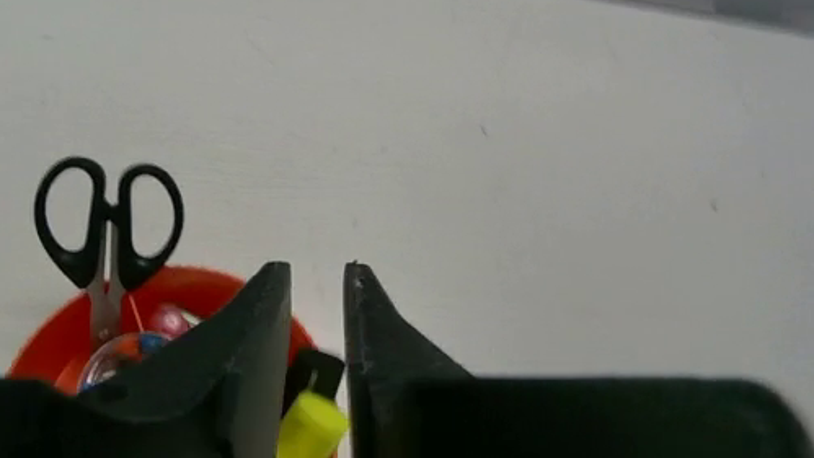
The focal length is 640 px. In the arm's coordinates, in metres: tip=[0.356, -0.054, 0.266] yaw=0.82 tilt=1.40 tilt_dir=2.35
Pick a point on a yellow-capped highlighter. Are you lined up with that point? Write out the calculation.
Yellow-capped highlighter: pixel (312, 429)
Where the gripper would land if lowered vertically: (232, 446)
Offset right in the picture ≈ 0.026 m
Offset up in the picture ≈ -0.009 m (measured parallel to the ground, though from here the point appears above the landing spot)
Picture right, in the arm's axes = (cos(yaw), sin(yaw)) = (cos(0.82), sin(0.82)) = (0.682, 0.731)
Picture up, in the arm's axes = (-sin(yaw), cos(yaw)) = (-0.731, 0.682)
Move = offset right · picture right + offset up · picture up = 0.026 · (0.682, 0.731) + (-0.009) · (-0.731, 0.682) = (0.024, 0.013) m
Goal = tip + move = (0.356, -0.054) + (0.024, 0.013) = (0.380, -0.041) m
Distance to move = √(0.024² + 0.013²) = 0.027 m
Lined up (within 0.02 m)? 0.027 ≥ 0.02, so no
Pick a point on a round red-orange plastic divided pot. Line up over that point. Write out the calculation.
Round red-orange plastic divided pot: pixel (54, 356)
Where the gripper would land if lowered vertically: (232, 446)
Offset right in the picture ≈ -0.090 m
Offset up in the picture ≈ 0.024 m
Picture right, in the arm's axes = (cos(yaw), sin(yaw)) = (cos(0.82), sin(0.82)) = (0.682, 0.731)
Picture up, in the arm's axes = (-sin(yaw), cos(yaw)) = (-0.731, 0.682)
Move = offset right · picture right + offset up · picture up = -0.090 · (0.682, 0.731) + 0.024 · (-0.731, 0.682) = (-0.079, -0.049) m
Goal = tip + move = (0.356, -0.054) + (-0.079, -0.049) = (0.277, -0.103) m
Distance to move = √((-0.079)² + (-0.049)²) = 0.093 m
Lined up already (within 0.02 m)? 0.093 ≥ 0.02, so no
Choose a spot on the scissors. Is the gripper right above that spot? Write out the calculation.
Scissors: pixel (80, 263)
Where the gripper would land if lowered vertically: (232, 446)
Offset right in the picture ≈ -0.081 m
Offset up in the picture ≈ 0.057 m
Picture right, in the arm's axes = (cos(yaw), sin(yaw)) = (cos(0.82), sin(0.82)) = (0.682, 0.731)
Picture up, in the arm's axes = (-sin(yaw), cos(yaw)) = (-0.731, 0.682)
Move = offset right · picture right + offset up · picture up = -0.081 · (0.682, 0.731) + 0.057 · (-0.731, 0.682) = (-0.097, -0.020) m
Goal = tip + move = (0.356, -0.054) + (-0.097, -0.020) = (0.259, -0.074) m
Distance to move = √((-0.097)² + (-0.020)²) = 0.099 m
Lined up (within 0.02 m)? 0.099 ≥ 0.02, so no
